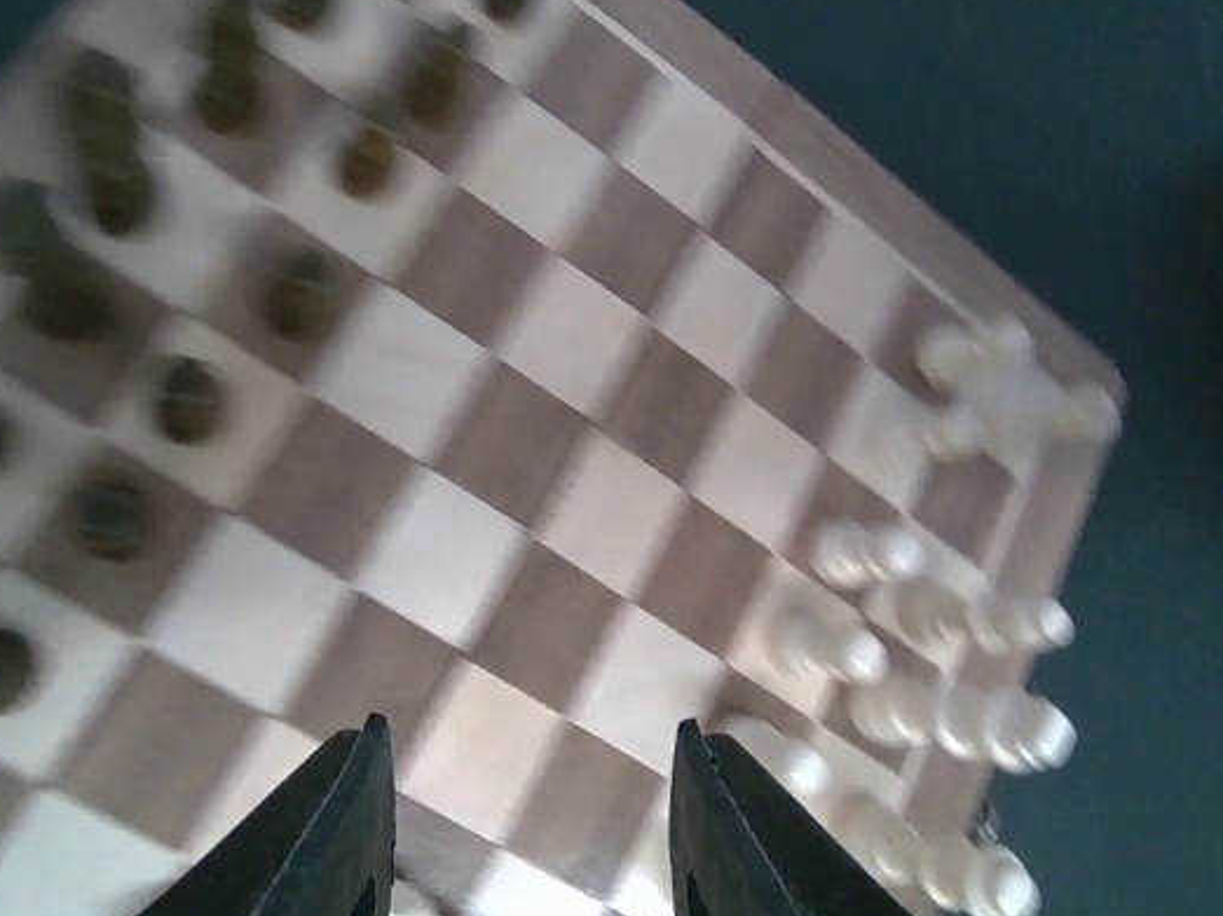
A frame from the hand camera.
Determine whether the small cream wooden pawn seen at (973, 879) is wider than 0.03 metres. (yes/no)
No
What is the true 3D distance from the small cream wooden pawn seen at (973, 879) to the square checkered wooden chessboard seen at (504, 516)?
Estimated: 0.123 metres.
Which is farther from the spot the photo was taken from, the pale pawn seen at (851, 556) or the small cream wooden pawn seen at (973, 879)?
The pale pawn is the more distant one.
